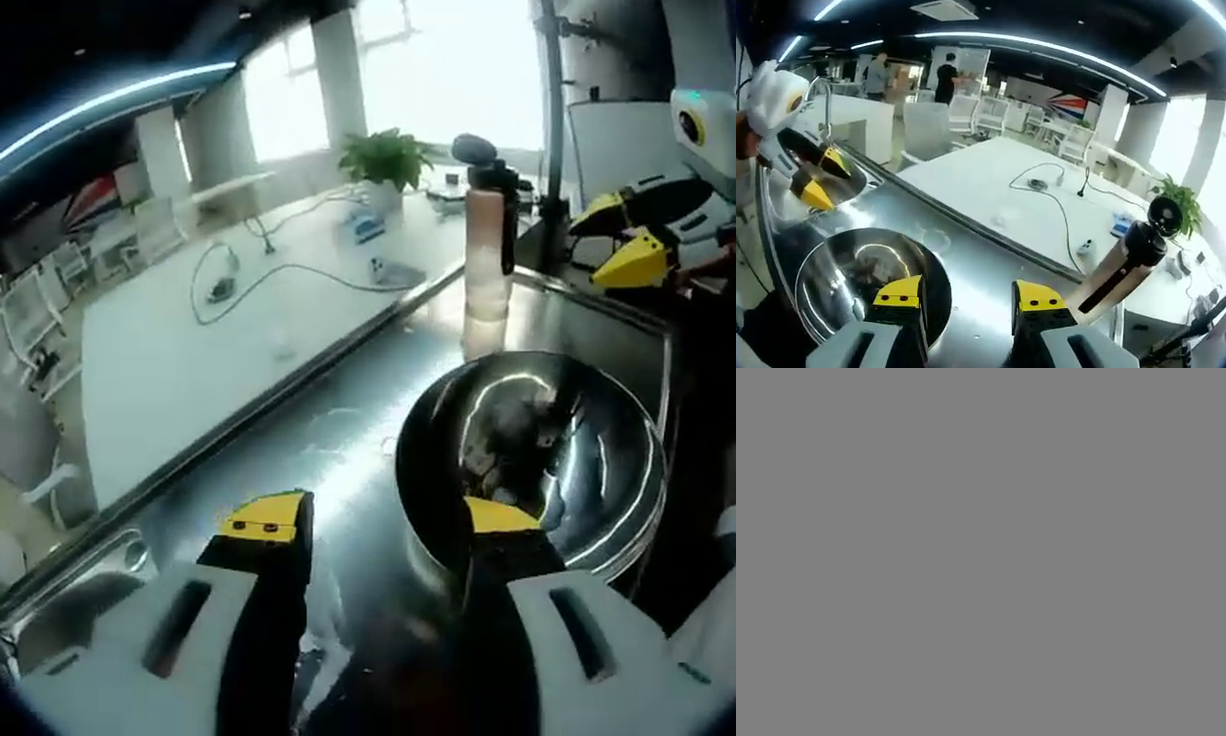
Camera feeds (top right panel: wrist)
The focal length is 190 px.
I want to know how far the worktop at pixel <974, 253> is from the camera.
0.38 metres

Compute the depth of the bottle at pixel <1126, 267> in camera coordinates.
0.18 metres

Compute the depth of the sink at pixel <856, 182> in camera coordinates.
0.49 metres

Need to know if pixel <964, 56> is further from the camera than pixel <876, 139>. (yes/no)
yes

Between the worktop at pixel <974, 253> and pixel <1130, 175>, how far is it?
3.97 metres

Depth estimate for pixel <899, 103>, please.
4.39 metres

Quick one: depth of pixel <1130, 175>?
3.02 metres

